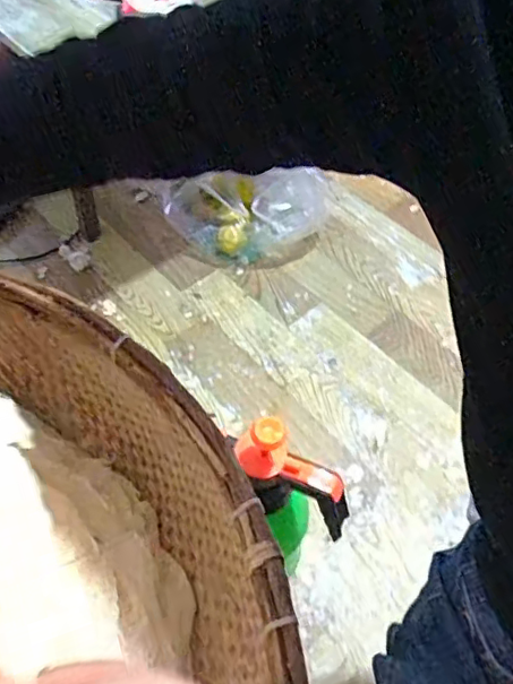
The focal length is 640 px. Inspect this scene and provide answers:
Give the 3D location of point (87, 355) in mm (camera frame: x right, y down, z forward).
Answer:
(-158, 12, 612)

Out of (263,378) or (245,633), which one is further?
(263,378)

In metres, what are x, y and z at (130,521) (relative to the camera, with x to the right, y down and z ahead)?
(-0.109, 0.155, 0.583)

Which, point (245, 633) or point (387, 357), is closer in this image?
point (245, 633)

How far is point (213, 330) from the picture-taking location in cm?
109.9

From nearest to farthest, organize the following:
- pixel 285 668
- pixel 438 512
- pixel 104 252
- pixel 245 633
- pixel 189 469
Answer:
pixel 285 668 → pixel 245 633 → pixel 189 469 → pixel 438 512 → pixel 104 252

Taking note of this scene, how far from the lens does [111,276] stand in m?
1.141

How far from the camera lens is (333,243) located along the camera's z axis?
1229mm

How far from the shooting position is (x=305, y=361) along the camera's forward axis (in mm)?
1062

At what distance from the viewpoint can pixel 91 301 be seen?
1114 millimetres

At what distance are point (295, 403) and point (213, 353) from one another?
0.159 m

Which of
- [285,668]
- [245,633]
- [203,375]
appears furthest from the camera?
[203,375]

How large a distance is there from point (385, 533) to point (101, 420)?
45.5 centimetres

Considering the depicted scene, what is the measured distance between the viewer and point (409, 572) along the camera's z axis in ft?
2.845

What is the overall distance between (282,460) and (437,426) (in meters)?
0.426

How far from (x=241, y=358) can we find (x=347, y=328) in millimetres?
196

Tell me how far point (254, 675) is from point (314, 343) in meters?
0.658

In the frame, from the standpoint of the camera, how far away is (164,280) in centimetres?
115.1

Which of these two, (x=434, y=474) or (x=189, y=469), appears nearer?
(x=189, y=469)

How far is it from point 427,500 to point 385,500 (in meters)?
0.059

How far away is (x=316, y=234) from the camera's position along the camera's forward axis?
122.0 cm

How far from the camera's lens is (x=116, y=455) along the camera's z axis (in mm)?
651

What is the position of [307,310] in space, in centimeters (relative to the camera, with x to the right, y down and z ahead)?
(9.1, -5.7, 113.3)
